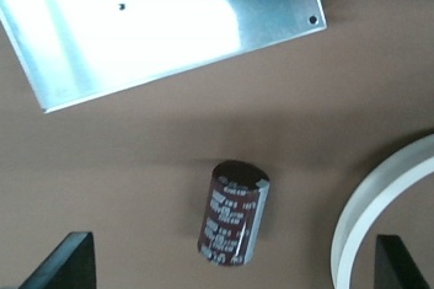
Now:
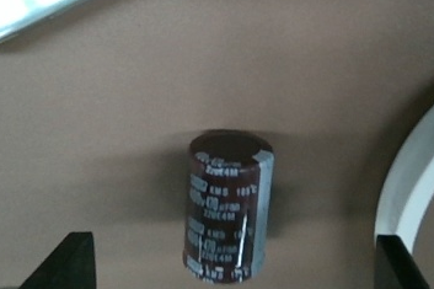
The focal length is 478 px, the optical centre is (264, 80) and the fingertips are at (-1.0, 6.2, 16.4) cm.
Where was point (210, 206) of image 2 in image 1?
[223, 212]
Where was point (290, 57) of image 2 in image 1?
[288, 118]
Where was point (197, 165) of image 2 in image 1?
[218, 184]
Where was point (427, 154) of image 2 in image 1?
[372, 195]
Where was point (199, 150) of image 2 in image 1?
[221, 175]
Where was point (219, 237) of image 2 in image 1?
[226, 234]
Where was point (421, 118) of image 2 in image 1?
[372, 170]
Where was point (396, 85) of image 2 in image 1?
[359, 145]
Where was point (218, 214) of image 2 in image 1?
[228, 219]
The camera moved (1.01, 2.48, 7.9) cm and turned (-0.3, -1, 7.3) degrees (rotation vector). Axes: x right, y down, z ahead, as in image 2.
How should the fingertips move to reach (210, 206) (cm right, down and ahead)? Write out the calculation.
In image 1: (223, 212)
Lens distortion: small
With the camera's turn undone = (223, 212) rotated by (0.3, 1, -7.3) degrees = (248, 213)
Disparity in x = 248 - 210 = 38 px
Pixels from centre = 248 - 264 = -16 px
Depth = (focal length * move right - pixels from centre * move ahead) / disparity = (478 * 1.01 - (-16) * 7.9) / 38 = (482.78 - (-126.4)) / 38 = 609.18 / 38 = 16.0 cm
Right of the camera = (x - centre x) * depth / focal length = (210 - 264) * 16.0 / 478 = -1.8 cm
Down from the camera = (y - centre y) * depth / focal length = (206 - 80) * 16.0 / 478 = 4.2 cm
Offset = (right, down, depth) - fingertips = (-1.8, 4.2, 16.0) - (-1.0, 6.2, 16.4) = (-0.8, -2.0, -0.4) cm
If I closed now, would that point be between the fingertips? no
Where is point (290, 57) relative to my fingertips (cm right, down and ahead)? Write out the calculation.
In image 1: (288, 118)
Lens distortion: small
With the camera's turn undone = (288, 118) rotated by (0.3, 1, -7.3) degrees = (301, 112)
Disparity in y = 112 - 57 = 55 px
Pixels from centre = 112 - 80 = 32 px
Depth = (focal length * move down - pixels from centre * move ahead) / disparity = (478 * 2.48 - 32 * 7.9) / 55 = (1185.44 - 252.8) / 55 = 932.64 / 55 = 17.0 cm
Right of the camera = (x - centre x) * depth / focal length = (290 - 264) * 17.0 / 478 = 0.9 cm
Down from the camera = (y - centre y) * depth / focal length = (57 - 80) * 17.0 / 478 = -0.8 cm
Offset = (right, down, depth) - fingertips = (0.9, -0.8, 17.0) - (-1.0, 6.2, 16.4) = (1.9, -7.0, 0.6) cm
If I closed now, would that point be between the fingertips? no
